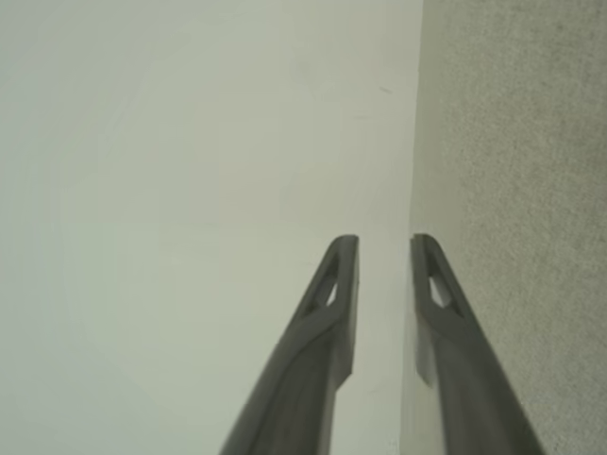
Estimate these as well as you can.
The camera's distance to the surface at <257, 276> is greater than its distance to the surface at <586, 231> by 51.6 centimetres.
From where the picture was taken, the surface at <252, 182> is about 62.9 centimetres away.
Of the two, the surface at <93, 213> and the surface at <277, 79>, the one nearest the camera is the surface at <277, 79>.
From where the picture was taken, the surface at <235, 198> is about 63.4 centimetres away.
